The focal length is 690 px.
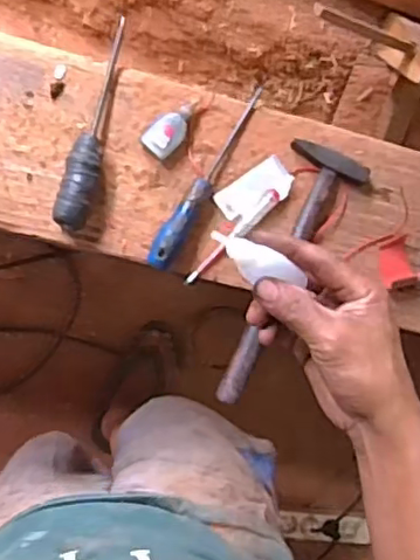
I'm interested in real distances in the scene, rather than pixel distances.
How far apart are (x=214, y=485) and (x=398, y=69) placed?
0.557 metres

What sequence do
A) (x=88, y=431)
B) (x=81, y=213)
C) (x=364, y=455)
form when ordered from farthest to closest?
(x=88, y=431) > (x=81, y=213) > (x=364, y=455)

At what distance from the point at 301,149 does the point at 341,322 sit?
340mm

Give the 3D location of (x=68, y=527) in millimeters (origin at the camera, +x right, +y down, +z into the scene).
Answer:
(-117, 206, 578)

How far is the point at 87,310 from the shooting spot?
1412 millimetres

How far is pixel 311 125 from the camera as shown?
0.762m

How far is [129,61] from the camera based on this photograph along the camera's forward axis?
37.30 inches

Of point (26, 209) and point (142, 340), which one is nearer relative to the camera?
point (26, 209)

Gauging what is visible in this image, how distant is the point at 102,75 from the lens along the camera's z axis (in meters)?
0.742

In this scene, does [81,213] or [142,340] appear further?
[142,340]

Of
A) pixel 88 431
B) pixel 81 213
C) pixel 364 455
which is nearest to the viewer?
pixel 364 455

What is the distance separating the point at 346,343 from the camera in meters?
0.450

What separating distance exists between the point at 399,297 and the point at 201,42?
43.3 centimetres

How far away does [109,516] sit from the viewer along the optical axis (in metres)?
0.597

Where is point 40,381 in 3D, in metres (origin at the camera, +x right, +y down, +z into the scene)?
(-0.337, 0.203, 1.399)

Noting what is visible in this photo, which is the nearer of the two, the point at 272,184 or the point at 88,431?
the point at 272,184

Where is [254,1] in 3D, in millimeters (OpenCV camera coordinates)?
(58, -359, 899)

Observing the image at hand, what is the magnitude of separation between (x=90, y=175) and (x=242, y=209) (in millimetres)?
161

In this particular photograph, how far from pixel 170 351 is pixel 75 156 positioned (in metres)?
0.787

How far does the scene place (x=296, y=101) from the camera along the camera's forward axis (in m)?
0.954

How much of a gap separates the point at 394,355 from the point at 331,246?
30.6 cm

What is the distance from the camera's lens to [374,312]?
467mm

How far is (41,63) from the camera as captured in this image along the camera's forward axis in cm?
74.2
